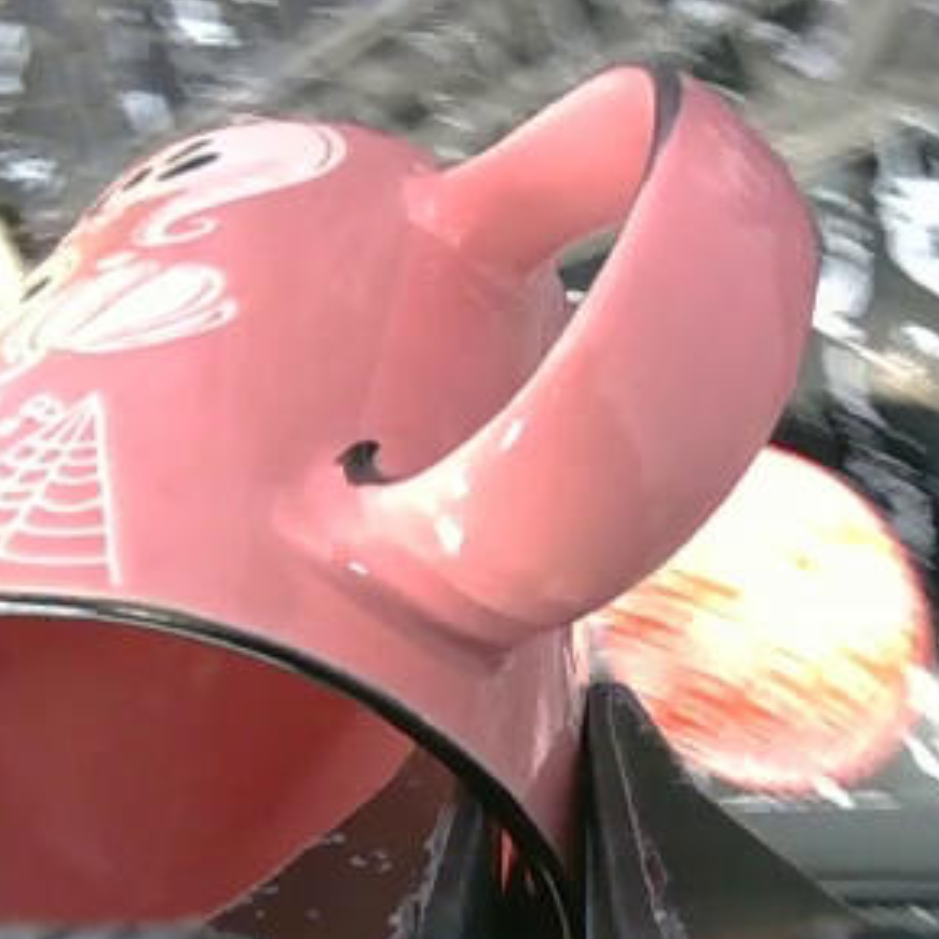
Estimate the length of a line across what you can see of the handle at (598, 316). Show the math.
True size ≈ 5.2 cm
Edges: (501, 647), (670, 72)
Apparent size = sqrt((670 - 501)^2 + (647 - 72)^2) = 599 px
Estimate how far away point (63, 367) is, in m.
0.113
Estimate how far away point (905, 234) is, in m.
0.415
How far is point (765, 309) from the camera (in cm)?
10.2
